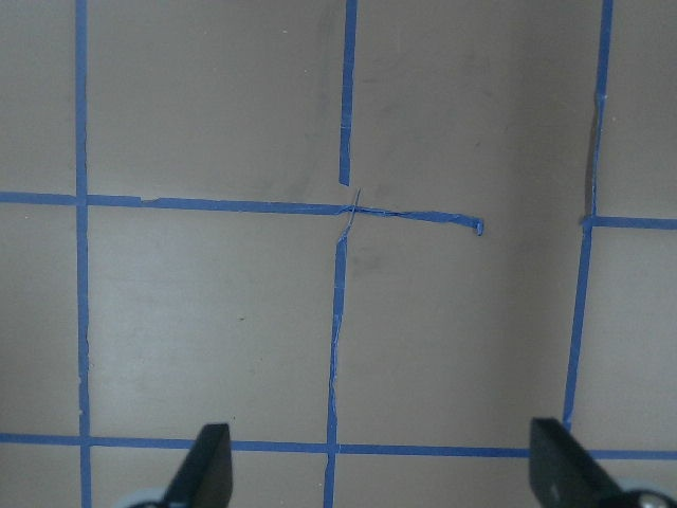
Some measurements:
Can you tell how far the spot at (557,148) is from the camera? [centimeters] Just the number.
46
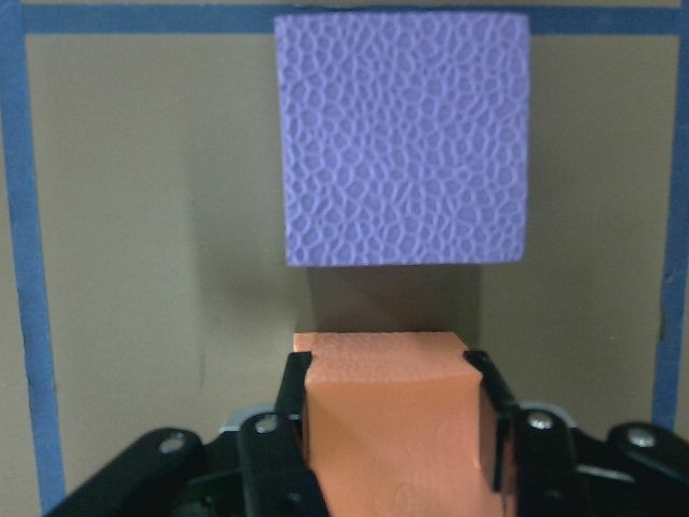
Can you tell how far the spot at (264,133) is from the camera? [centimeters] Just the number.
18
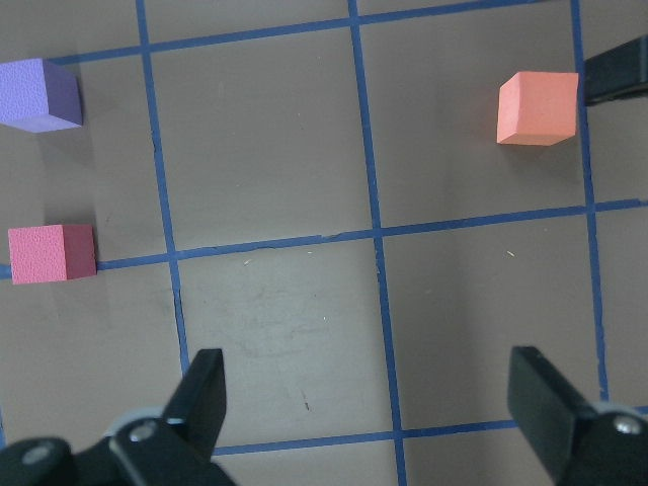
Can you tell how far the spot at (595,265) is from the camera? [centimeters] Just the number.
53
